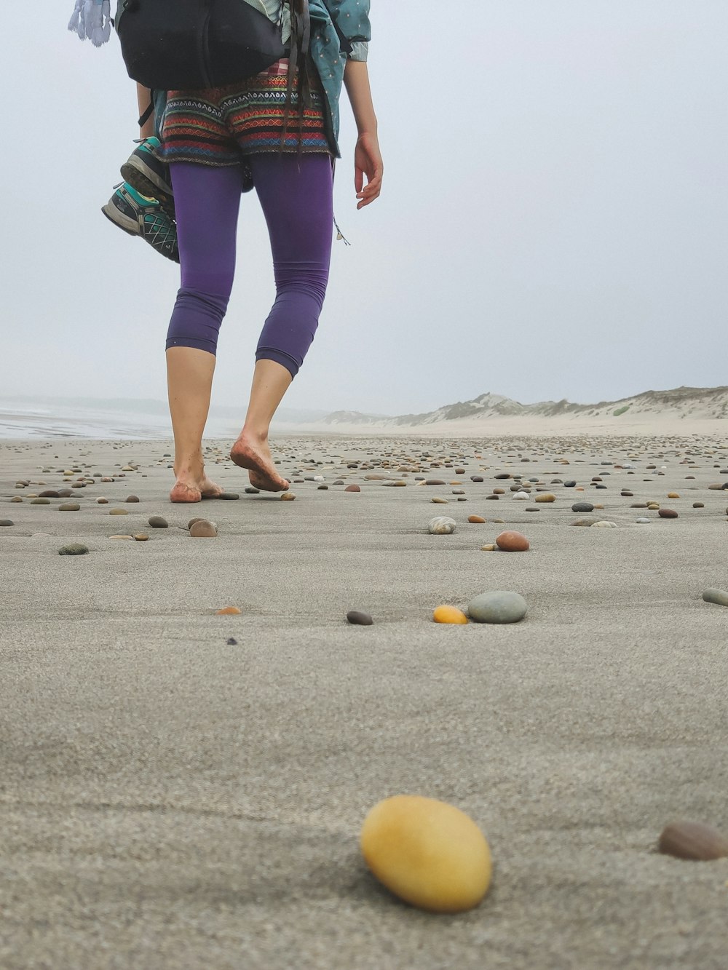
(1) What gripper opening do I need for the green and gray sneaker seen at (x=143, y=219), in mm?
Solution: 101
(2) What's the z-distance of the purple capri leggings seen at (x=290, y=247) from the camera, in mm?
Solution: 2756
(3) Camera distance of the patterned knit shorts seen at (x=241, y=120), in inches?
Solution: 101.9
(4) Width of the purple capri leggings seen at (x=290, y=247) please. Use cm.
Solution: 33.4
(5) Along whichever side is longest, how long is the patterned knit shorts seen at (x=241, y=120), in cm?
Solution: 34.6
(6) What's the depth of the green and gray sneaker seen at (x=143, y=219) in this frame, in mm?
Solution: 2862
